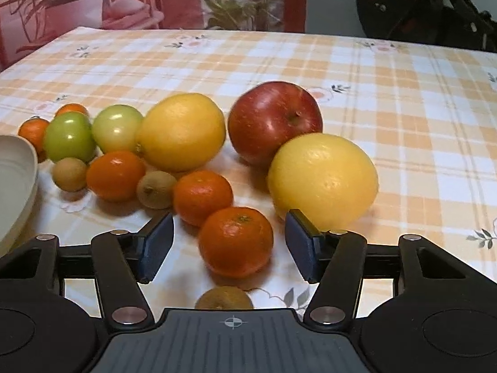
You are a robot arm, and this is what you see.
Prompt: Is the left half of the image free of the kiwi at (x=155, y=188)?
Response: no

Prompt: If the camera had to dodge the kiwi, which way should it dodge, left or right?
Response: right

